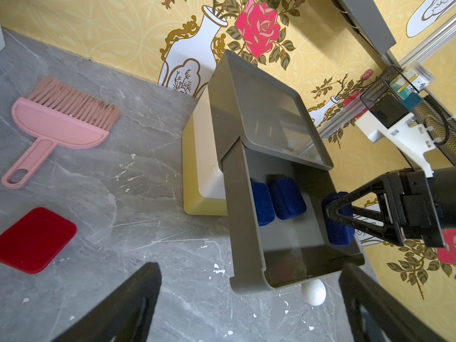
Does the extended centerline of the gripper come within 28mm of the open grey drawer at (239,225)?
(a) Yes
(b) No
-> b
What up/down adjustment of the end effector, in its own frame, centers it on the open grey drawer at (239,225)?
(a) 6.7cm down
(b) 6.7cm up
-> a
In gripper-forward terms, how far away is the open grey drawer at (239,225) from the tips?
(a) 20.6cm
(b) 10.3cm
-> b
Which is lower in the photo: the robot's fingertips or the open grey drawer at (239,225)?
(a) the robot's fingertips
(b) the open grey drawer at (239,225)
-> a
